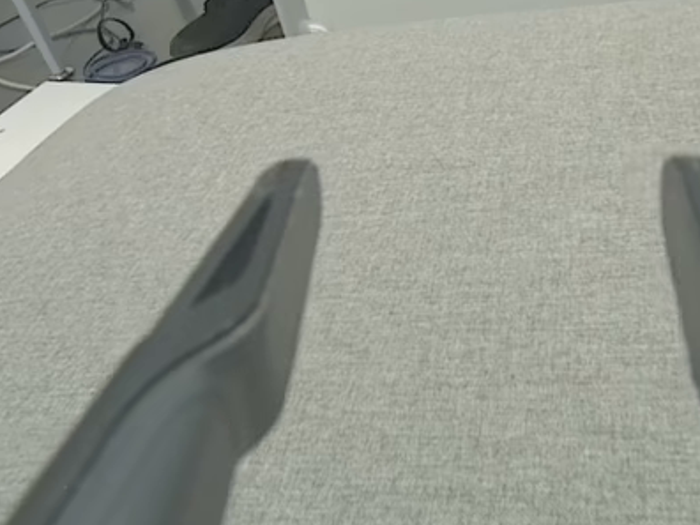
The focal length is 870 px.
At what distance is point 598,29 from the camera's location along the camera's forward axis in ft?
1.304

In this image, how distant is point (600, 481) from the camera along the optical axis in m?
0.219

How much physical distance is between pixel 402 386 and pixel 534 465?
0.159ft

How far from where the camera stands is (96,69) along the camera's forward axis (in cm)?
144.7

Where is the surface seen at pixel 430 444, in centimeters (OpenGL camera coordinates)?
(2.3, -4.9, -24.4)

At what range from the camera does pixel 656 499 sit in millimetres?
211

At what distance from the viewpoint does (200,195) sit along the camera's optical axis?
0.372 m

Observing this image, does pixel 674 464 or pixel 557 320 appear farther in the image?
pixel 557 320

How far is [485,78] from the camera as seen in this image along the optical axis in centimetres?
38.0

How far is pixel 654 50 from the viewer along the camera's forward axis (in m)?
0.364

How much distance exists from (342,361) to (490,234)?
6.7 cm

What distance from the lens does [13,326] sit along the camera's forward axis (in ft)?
1.128

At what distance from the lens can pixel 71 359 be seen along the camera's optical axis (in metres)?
0.318

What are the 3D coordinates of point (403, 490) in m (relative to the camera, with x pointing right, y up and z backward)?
(0.015, -0.059, -0.237)

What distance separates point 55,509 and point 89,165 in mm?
384

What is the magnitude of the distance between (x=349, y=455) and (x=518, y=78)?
19.5cm

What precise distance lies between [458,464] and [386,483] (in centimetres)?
2.0

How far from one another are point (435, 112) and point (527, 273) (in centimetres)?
11.5

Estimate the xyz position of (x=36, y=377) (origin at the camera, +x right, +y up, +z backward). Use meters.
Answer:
(-0.106, -0.038, -0.317)
